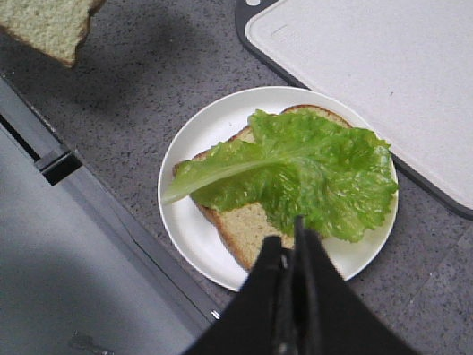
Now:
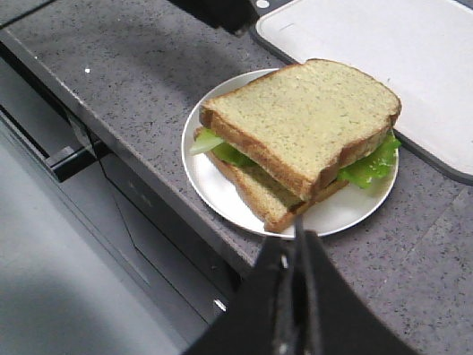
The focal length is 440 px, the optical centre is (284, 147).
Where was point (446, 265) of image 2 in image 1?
[447, 320]
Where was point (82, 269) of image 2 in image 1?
[92, 246]
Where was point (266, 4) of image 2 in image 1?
[257, 0]
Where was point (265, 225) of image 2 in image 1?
hidden
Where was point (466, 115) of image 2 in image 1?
out of view
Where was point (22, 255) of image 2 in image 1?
[33, 233]
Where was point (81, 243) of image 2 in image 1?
[89, 220]
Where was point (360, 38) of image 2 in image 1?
[361, 40]
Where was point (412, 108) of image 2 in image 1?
[417, 130]
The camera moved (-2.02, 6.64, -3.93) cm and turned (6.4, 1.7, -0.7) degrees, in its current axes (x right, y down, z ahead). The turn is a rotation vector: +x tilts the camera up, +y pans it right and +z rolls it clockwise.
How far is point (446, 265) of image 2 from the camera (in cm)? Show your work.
Match in image 1: (447, 320)
Lens distortion: small
Without the rotation = (447, 320) rotated by (-6.4, -1.7, 0.7) degrees = (438, 379)
Disparity in y = 379 − 265 = 114 px
Pixels from centre = 379 − 147 = 232 px
Depth = (focal length × move down − pixels from centre × move ahead) / disparity = (440 × 6.64 − 232 × (-3.93)) / 114 = (2921.6 − (-911.76)) / 114 = 3833.36 / 114 = 33.6 cm
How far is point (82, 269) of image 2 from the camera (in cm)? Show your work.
Match in image 1: (92, 246)
Lens distortion: small
Without the rotation = (92, 246) rotated by (-6.4, -1.7, 0.7) degrees = (68, 298)
Disparity in y = 298 − 269 = 29 px
Pixels from centre = 298 − 147 = 151 px
Depth = (focal length × move down − pixels from centre × move ahead) / disparity = (440 × 6.64 − 151 × (-3.93)) / 29 = (2921.6 − (-593.43)) / 29 = 3515.03 / 29 = 121.2 cm
